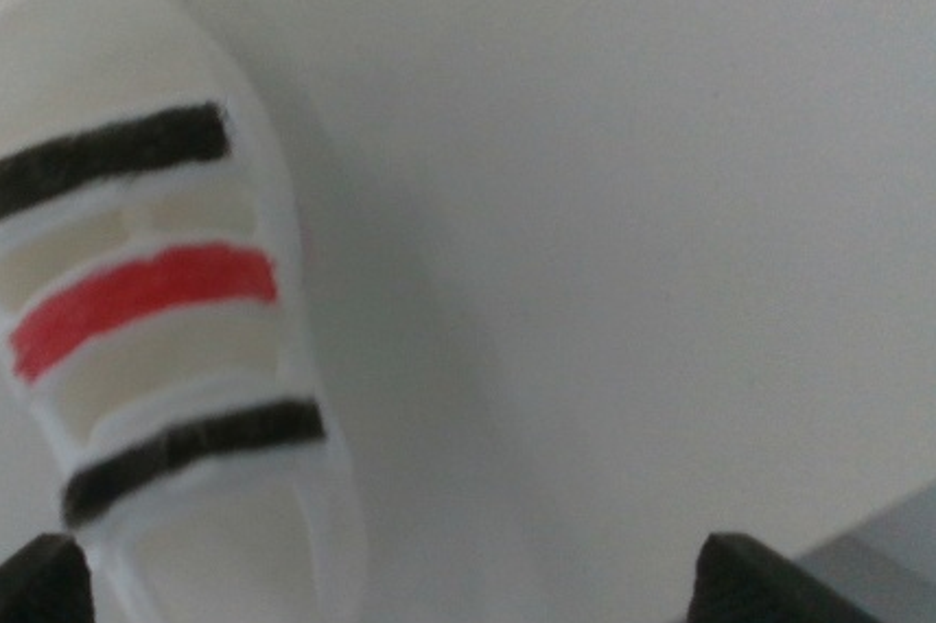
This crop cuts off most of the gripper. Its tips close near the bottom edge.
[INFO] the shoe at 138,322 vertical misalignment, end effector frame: Up 0.8 inches
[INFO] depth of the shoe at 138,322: 6.1 inches
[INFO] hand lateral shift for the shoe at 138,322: Left 1.5 inches
